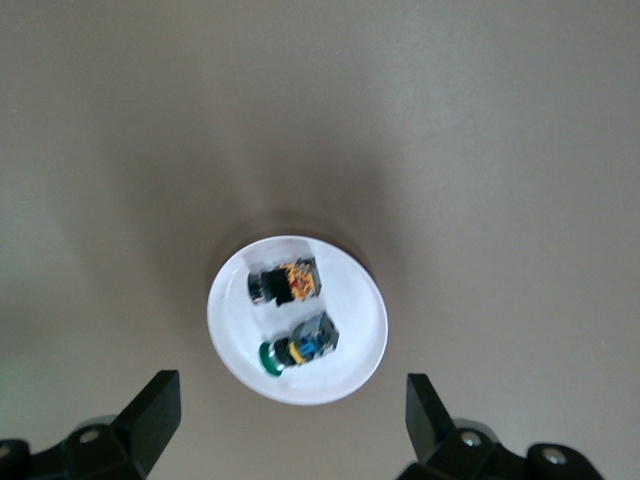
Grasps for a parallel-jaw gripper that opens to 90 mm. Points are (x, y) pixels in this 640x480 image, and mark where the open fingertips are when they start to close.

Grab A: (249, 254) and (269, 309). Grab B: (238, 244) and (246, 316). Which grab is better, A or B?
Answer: A

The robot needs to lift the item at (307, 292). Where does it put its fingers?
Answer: [[279, 252], [294, 304]]

